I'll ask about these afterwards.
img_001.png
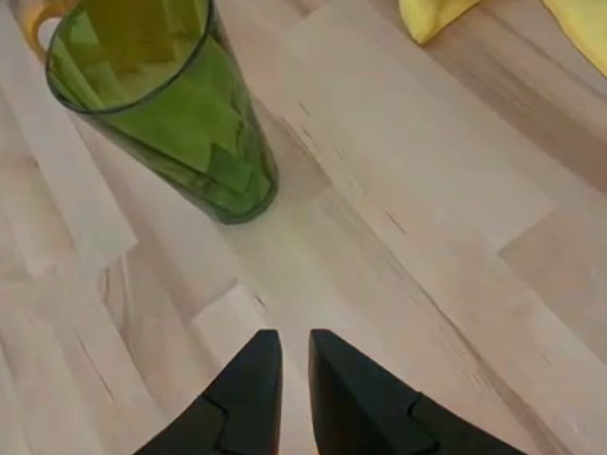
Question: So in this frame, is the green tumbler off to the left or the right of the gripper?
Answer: left

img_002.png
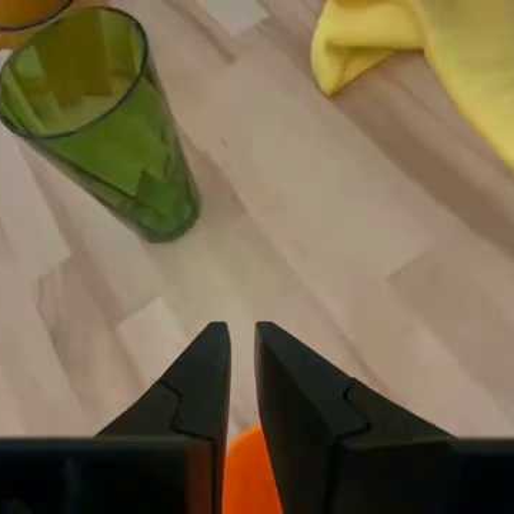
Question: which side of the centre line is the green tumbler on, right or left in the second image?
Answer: left

